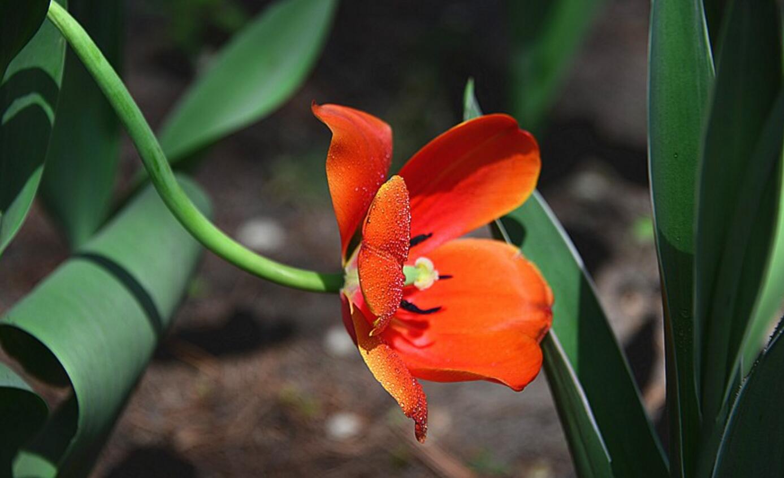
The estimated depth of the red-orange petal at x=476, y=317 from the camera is 43.3 cm.
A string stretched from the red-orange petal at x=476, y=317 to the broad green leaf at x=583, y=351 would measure 4.8 cm.
